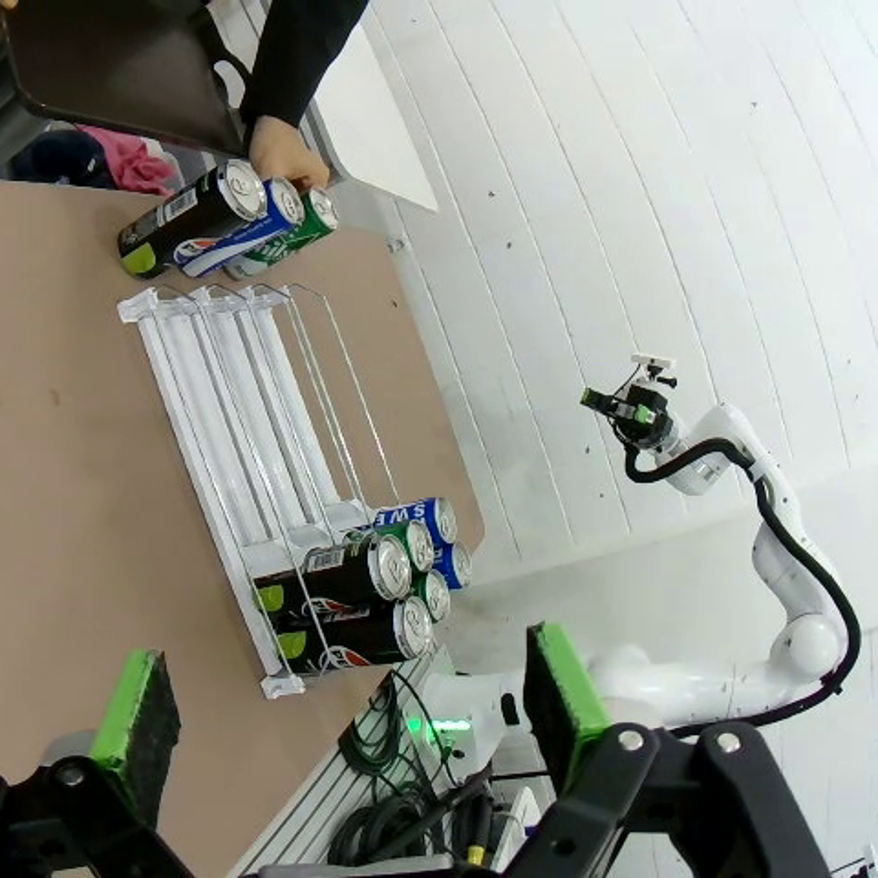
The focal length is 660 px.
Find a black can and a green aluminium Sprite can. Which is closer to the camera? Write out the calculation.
Black can: pixel (388, 631), depth ≈ 52.6 cm
Green aluminium Sprite can: pixel (412, 531), depth ≈ 60.7 cm
Comparison: 52.6 < 60.7
Answer: black can
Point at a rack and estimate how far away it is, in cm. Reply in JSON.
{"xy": [249, 439], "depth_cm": 64.8}
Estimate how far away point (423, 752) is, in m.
1.051
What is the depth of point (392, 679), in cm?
102.6
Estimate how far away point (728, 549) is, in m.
1.934
